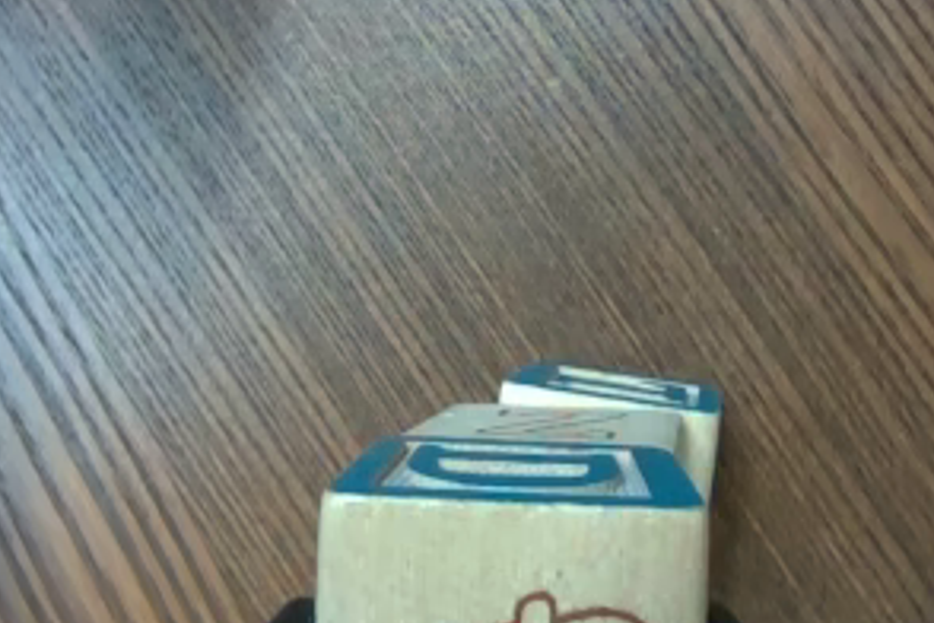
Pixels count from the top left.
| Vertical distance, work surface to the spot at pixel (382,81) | 0 cm. |
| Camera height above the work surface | 17 cm. |
